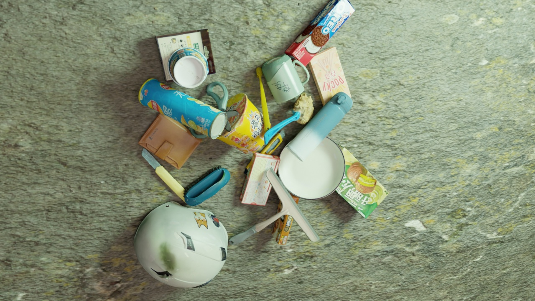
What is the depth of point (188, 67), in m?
0.835
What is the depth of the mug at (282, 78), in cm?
101.3
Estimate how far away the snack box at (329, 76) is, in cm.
108.9
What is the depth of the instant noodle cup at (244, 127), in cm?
100.4
